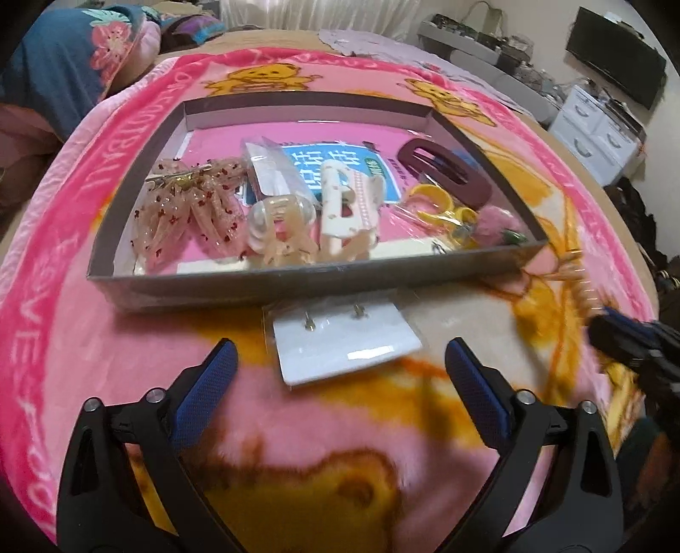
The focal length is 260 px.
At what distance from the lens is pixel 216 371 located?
0.09m

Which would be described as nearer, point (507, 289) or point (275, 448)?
point (275, 448)

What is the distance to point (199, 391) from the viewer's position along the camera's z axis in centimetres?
7.2

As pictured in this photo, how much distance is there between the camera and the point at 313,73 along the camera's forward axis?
15.20 inches

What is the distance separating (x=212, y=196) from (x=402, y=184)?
5.95 inches

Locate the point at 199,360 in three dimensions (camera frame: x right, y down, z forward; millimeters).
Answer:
(-69, 44, 112)

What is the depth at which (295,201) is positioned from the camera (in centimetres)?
12.4

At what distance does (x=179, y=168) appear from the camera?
149mm

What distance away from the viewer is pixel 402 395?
117mm

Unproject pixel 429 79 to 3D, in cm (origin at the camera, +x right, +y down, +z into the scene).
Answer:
(23.6, -49.8, 51.7)

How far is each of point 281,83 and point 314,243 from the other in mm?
361

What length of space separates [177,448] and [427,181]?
0.23 m

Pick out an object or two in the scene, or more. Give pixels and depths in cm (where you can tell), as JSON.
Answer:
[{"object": "bed blanket", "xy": [106, 340]}, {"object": "earring card", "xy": [344, 345], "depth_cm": 11.4}, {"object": "box", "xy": [298, 281], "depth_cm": 11.5}]

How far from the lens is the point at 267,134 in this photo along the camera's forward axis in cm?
23.2

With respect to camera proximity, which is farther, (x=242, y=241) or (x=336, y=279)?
(x=242, y=241)

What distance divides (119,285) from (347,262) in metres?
0.11

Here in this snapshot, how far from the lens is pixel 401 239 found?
17.7 centimetres
